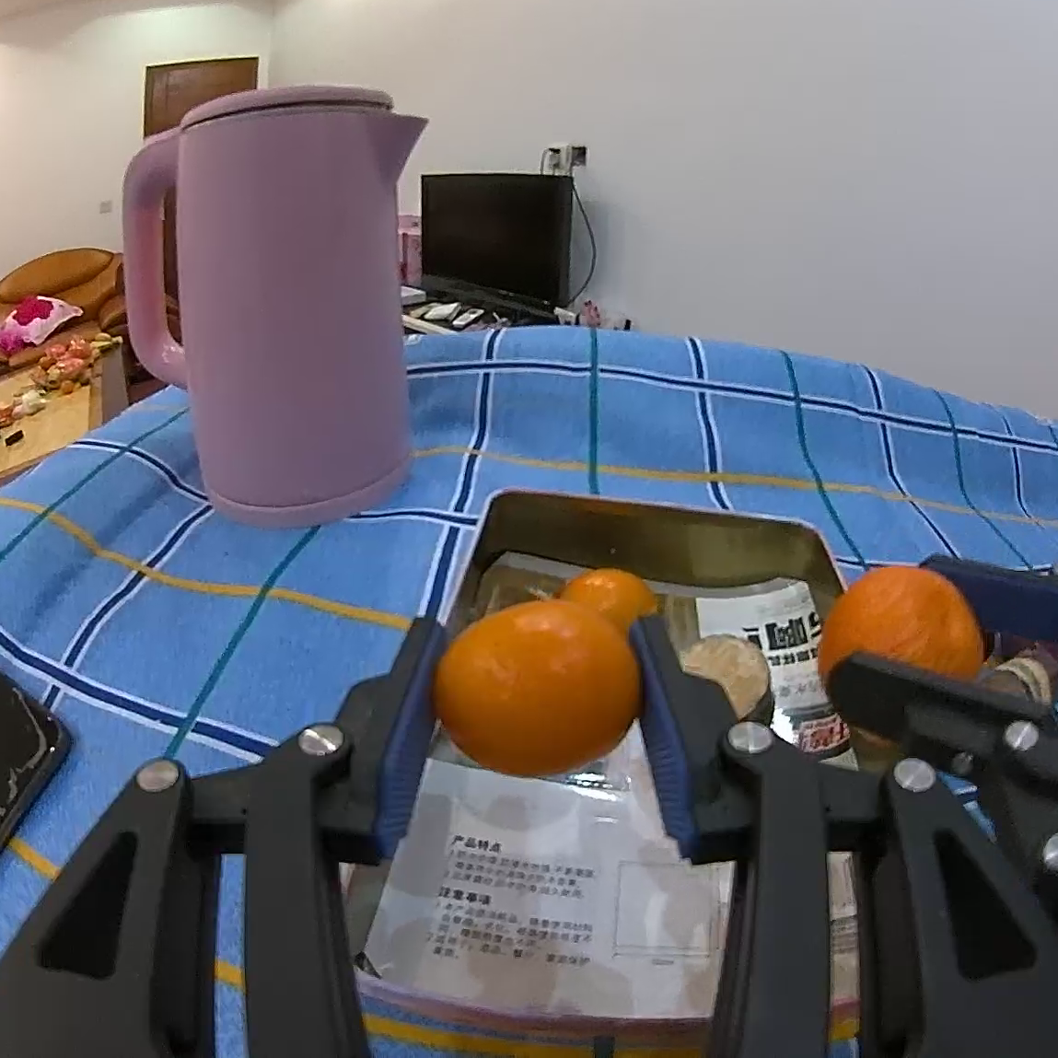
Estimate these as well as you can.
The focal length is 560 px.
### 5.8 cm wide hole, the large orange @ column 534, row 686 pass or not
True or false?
True

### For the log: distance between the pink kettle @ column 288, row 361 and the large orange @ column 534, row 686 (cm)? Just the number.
22.4

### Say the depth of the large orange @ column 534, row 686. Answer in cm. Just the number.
9.2

